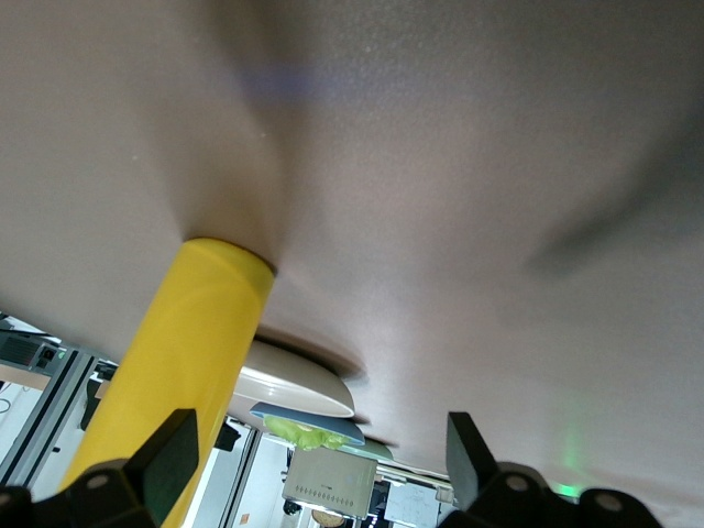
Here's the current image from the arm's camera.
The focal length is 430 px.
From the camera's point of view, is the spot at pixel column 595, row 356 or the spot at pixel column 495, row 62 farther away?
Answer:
The spot at pixel column 595, row 356.
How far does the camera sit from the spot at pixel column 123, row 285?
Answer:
About 29.3 cm.
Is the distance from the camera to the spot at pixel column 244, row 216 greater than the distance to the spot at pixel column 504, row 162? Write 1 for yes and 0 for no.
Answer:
1
